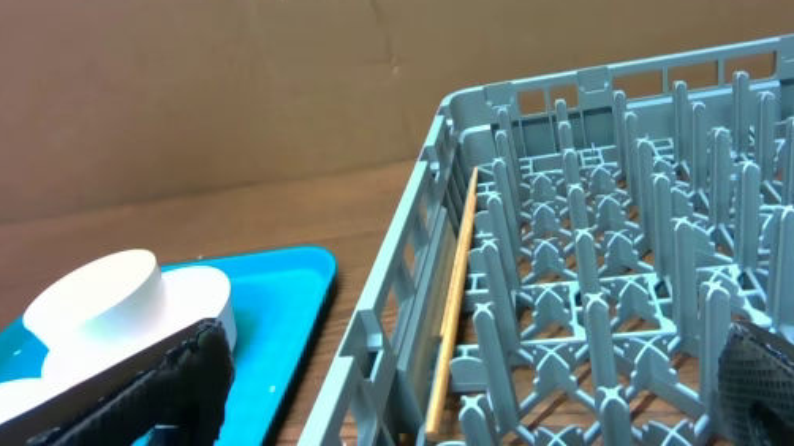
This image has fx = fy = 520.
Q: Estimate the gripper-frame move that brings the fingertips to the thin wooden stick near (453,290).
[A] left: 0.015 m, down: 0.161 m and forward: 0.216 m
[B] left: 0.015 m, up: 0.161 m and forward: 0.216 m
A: [A] left: 0.015 m, down: 0.161 m and forward: 0.216 m
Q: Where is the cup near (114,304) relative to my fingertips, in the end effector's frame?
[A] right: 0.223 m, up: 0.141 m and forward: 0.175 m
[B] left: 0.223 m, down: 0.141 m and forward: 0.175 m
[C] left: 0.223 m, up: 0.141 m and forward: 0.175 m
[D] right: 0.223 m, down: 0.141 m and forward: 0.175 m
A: [B] left: 0.223 m, down: 0.141 m and forward: 0.175 m
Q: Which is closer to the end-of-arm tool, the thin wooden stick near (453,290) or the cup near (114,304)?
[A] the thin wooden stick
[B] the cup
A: [A] the thin wooden stick
